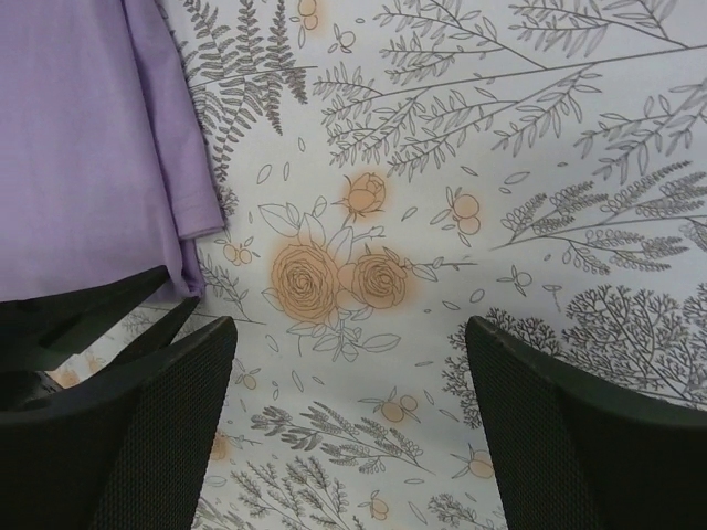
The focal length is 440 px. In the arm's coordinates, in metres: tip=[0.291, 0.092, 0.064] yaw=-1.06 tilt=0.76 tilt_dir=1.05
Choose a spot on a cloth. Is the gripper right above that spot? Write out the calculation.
Cloth: pixel (108, 195)
Spot straight below the gripper: (403, 287)
Gap right in the image ~ -0.168 m
Gap up in the image ~ 0.037 m
Image right, in the arm's axes = (cos(yaw), sin(yaw)) = (cos(-1.06), sin(-1.06)) = (0.489, -0.872)
Image up, in the arm's axes = (-sin(yaw), cos(yaw)) = (0.872, 0.489)
Move = gap right * image right + gap up * image up = -0.168 * (0.489, -0.872) + 0.037 * (0.872, 0.489) = (-0.050, 0.165) m
Target = tip + move = (0.291, 0.092) + (-0.050, 0.165) = (0.241, 0.257) m
Length of the move = sqrt((-0.050)**2 + 0.165**2) = 0.172 m
Lined up (within 0.02 m)? 0.172 >= 0.02, so no
